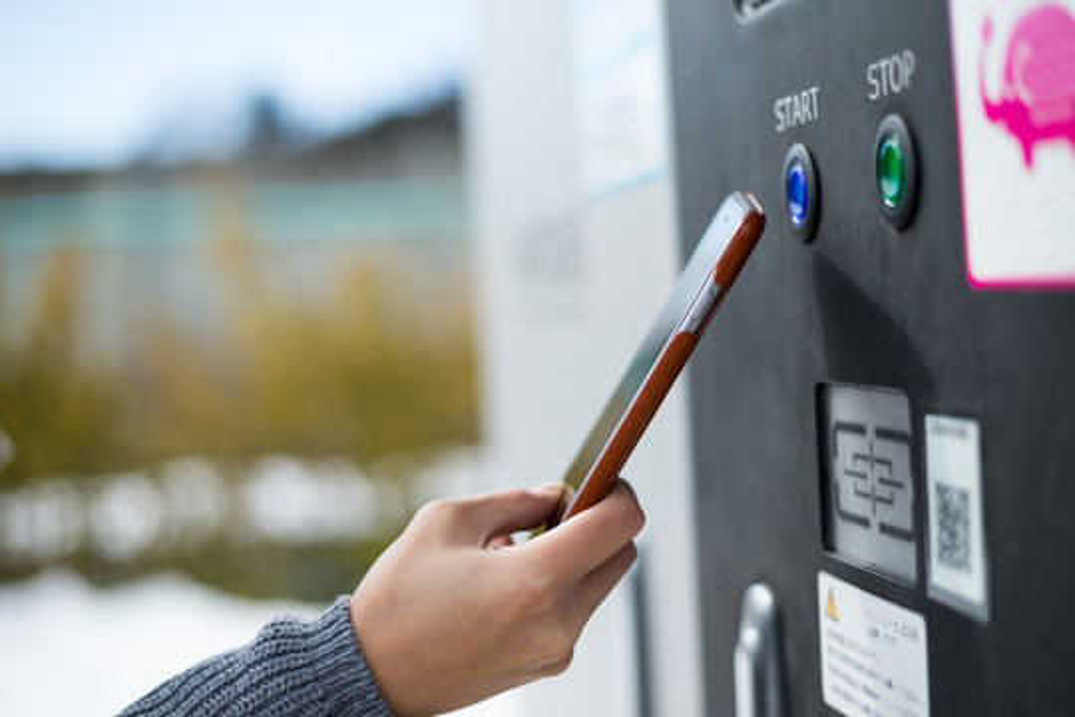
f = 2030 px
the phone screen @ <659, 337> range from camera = 66 cm
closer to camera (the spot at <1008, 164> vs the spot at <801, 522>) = the spot at <1008, 164>
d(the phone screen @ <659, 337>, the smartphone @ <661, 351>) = 3 cm
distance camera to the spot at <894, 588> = 61 cm
